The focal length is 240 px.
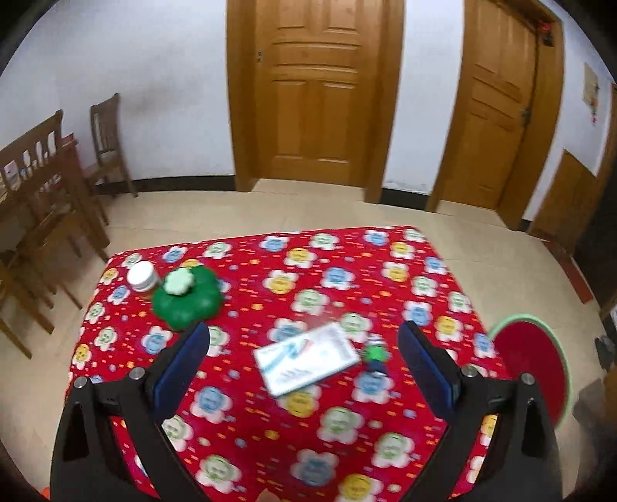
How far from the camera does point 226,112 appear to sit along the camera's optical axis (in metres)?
1.204

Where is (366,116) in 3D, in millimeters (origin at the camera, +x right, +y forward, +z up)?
(392, 1306, 897)

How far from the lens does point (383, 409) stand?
18.4 cm

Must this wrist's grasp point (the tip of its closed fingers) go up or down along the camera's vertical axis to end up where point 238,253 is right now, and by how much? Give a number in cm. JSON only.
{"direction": "up", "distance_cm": 3.8}

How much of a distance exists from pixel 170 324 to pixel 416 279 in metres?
0.322

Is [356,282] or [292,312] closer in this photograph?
[292,312]

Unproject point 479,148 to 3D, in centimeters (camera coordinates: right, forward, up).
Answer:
(132.1, 130.5, 81.4)

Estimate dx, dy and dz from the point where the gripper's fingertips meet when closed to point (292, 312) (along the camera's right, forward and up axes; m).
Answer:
(-0.015, 0.135, -0.031)

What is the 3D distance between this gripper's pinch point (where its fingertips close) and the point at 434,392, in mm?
81

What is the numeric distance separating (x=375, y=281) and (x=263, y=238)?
176 millimetres

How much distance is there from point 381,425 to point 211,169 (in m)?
1.695

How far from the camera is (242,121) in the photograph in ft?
4.164

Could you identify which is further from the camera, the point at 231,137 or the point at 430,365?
the point at 231,137

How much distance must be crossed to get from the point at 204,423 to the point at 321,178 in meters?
1.674

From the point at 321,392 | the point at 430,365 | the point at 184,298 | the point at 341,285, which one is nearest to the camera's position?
the point at 430,365

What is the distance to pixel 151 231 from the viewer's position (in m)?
1.280

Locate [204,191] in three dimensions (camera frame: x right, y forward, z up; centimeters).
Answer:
(-75.3, 161.2, 47.4)

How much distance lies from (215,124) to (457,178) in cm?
179.6

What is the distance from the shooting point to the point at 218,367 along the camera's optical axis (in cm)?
21.4

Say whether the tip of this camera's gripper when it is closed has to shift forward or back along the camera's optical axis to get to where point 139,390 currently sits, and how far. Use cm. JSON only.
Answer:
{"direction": "back", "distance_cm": 7.7}

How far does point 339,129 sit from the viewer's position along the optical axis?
140.6cm

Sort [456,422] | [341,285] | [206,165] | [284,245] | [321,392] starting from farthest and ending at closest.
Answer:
[206,165] > [284,245] > [341,285] > [321,392] > [456,422]

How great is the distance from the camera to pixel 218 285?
0.280 meters

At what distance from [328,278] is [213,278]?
0.479ft

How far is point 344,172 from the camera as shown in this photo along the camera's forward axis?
5.277 feet

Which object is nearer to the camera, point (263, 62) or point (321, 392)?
point (321, 392)

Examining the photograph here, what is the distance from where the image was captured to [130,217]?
1385mm
